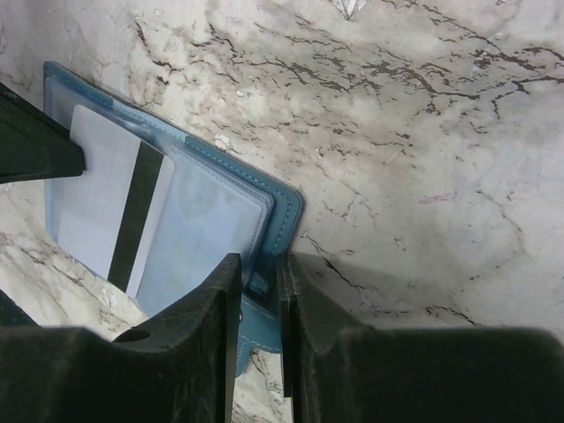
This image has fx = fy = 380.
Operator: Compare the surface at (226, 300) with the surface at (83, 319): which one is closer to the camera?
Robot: Between the surface at (226, 300) and the surface at (83, 319), the one more in the foreground is the surface at (226, 300).
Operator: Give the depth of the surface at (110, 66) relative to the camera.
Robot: The depth of the surface at (110, 66) is 17.2 centimetres.
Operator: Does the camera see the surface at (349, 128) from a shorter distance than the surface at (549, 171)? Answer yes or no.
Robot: no
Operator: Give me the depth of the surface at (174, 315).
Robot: The z-distance from the camera to the surface at (174, 315) is 8.5 centimetres.
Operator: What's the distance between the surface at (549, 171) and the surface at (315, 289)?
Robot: The actual distance between the surface at (549, 171) and the surface at (315, 289) is close to 6.9 centimetres.
